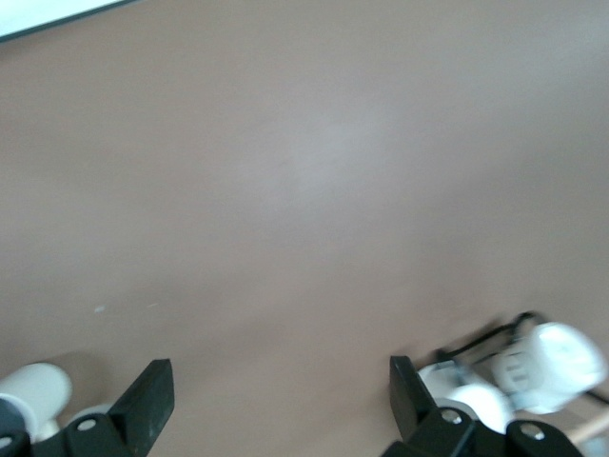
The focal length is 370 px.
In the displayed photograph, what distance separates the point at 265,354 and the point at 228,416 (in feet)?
0.34

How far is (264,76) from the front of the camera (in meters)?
0.53

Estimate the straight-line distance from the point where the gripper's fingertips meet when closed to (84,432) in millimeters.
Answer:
81

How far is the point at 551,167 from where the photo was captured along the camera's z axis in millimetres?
611

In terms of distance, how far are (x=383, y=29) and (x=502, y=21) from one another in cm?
20.6

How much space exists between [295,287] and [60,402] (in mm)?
338

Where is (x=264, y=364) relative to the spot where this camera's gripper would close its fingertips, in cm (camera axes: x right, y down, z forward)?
(-5.2, 13.8, 37.7)

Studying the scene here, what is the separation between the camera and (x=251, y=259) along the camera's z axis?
534mm

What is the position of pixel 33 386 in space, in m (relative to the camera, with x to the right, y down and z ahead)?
(-0.326, 0.186, 0.435)

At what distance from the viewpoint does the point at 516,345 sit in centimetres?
52.1

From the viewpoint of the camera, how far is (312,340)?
552 millimetres

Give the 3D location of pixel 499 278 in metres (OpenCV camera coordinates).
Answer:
(0.315, 0.079, 0.600)

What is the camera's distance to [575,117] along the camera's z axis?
61.5cm

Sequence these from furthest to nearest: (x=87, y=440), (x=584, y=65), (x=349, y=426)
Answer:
(x=584, y=65) > (x=349, y=426) > (x=87, y=440)

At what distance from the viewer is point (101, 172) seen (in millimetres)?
496

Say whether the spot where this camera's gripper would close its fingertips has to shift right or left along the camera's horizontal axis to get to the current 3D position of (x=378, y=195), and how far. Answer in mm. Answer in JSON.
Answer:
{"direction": "right", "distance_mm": 120}

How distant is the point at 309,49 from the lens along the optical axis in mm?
538

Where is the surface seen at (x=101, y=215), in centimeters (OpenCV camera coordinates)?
(-27.9, -2.0, 49.7)

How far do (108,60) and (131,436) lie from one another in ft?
1.72

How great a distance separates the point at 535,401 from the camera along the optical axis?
48.8 cm

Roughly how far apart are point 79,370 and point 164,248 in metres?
0.20

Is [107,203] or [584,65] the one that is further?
[584,65]

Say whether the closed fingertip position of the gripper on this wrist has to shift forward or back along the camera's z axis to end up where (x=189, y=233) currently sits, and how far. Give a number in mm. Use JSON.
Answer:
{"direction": "forward", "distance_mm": 354}

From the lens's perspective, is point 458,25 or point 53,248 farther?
point 458,25

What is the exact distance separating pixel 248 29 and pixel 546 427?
1.851 ft

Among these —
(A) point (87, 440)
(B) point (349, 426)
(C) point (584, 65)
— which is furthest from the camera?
(C) point (584, 65)
